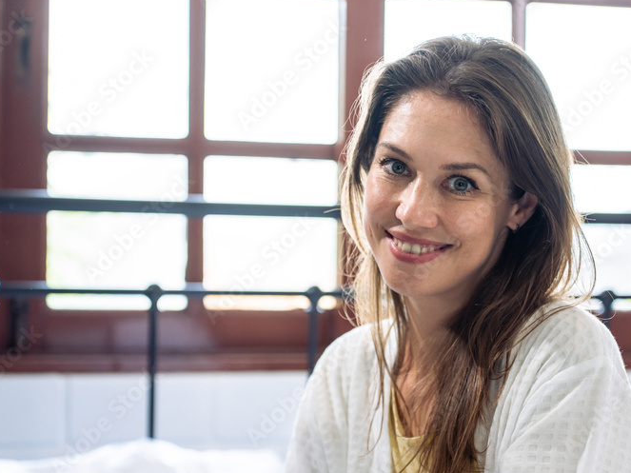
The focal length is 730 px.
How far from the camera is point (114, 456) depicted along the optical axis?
1130 mm

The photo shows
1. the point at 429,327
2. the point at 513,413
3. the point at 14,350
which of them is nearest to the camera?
the point at 513,413

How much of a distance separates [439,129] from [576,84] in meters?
1.13

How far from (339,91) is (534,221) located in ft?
3.01

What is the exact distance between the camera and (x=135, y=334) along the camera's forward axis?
162 centimetres

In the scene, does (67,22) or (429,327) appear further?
(67,22)

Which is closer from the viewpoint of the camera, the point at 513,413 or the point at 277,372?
the point at 513,413

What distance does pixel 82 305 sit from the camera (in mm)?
1639

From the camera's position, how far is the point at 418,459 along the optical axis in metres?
0.85

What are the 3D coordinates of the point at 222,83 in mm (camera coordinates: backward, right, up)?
(-1673, -210, 346)

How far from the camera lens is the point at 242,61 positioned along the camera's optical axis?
1678 mm

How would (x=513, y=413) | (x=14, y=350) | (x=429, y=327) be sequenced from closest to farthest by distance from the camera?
(x=513, y=413) < (x=429, y=327) < (x=14, y=350)

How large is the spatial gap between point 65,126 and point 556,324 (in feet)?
4.00

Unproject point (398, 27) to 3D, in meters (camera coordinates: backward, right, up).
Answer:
(-1.72, 0.20, 0.49)

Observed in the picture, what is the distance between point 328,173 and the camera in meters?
1.71

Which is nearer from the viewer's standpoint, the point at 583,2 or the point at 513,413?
the point at 513,413

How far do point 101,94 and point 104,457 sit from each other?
841 mm

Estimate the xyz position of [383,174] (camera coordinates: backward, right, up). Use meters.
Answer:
(-0.86, 0.08, 0.07)

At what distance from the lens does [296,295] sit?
145 cm

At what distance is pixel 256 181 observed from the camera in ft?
5.53

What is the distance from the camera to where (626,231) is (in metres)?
1.79

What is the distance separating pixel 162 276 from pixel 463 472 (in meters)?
1.02

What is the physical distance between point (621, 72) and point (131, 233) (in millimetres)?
1237
